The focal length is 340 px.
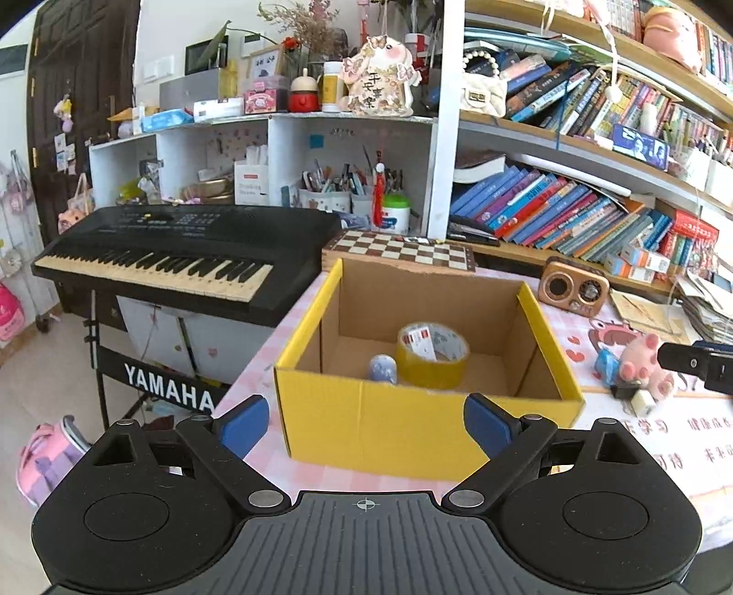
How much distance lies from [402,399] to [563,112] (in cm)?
73.0

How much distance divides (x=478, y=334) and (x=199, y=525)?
0.42m

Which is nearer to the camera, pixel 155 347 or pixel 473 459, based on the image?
pixel 473 459

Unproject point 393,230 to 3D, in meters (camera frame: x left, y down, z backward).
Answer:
(-0.060, -0.201, -0.785)

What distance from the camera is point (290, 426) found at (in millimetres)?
269

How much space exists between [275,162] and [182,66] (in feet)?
2.18

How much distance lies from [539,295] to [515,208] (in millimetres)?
246

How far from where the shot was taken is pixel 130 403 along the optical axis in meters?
1.16

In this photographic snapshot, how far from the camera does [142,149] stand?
1009 millimetres

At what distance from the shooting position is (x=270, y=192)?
0.81 meters

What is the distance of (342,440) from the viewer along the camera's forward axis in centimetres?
26.8

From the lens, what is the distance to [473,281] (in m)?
0.40

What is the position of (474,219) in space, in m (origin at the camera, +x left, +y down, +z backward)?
(-0.244, -0.223, -0.737)

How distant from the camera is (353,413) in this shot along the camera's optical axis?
248 millimetres

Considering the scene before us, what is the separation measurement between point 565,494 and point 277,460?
288 millimetres

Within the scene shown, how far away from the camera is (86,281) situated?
23.47 inches

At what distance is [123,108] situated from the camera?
936 mm

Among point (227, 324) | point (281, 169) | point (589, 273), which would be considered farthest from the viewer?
point (227, 324)

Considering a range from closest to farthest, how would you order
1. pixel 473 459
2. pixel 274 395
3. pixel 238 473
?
1. pixel 238 473
2. pixel 473 459
3. pixel 274 395

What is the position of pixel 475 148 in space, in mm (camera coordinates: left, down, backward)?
(-288, -451, -809)

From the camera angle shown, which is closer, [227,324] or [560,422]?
[560,422]

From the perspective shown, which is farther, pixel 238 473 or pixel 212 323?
pixel 212 323

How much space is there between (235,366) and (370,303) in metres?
0.89
